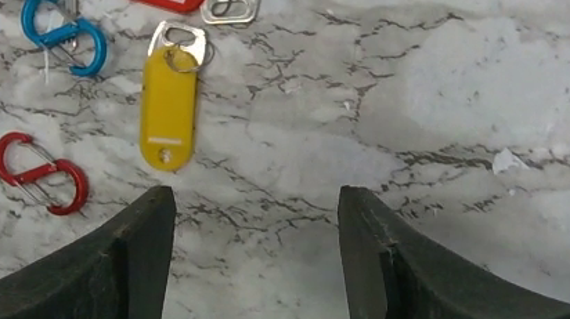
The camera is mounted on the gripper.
Operator: Would denying that the blue S-shaped metal carabiner clip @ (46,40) is to the left of the yellow-tagged key @ (172,68) be a mistake?
Robot: yes
Operator: With col = 1 - int(2 * x / width), which index would the blue S-shaped metal carabiner clip get, column 1 or column 0?
Robot: column 1
Operator: Measuring sideways from the yellow-tagged key @ (172,68), which edge of the frame, left or right, could a ruler reach only in the longest distance?
Robot: right
